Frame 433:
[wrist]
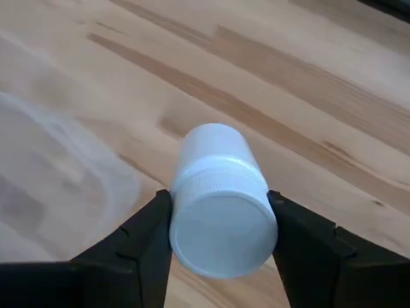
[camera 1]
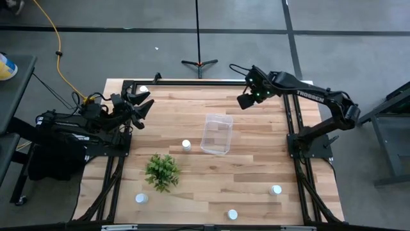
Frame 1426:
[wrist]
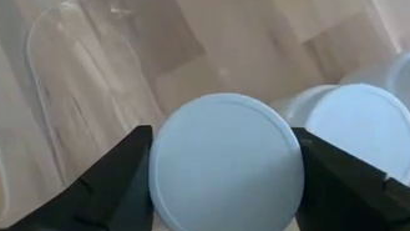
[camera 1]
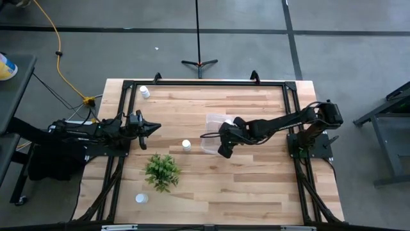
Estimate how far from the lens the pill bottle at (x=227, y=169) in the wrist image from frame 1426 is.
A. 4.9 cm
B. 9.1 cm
B.
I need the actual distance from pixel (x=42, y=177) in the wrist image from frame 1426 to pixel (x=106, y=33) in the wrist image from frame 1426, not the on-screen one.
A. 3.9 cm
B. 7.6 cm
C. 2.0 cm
B.
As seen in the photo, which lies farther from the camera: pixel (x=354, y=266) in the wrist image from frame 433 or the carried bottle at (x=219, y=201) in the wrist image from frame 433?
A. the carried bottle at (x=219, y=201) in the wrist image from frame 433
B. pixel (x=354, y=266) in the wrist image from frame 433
A.
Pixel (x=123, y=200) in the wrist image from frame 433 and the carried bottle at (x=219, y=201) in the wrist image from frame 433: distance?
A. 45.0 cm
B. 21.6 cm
B.
